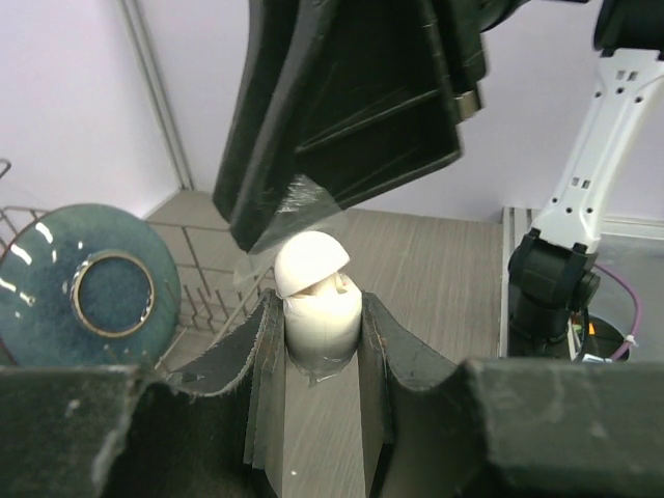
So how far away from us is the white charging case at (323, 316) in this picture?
11.4 cm
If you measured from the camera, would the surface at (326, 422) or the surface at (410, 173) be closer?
The surface at (410, 173)
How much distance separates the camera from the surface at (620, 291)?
57.5 cm
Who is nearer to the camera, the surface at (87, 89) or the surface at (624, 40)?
The surface at (624, 40)
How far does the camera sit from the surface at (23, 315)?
37.7 cm
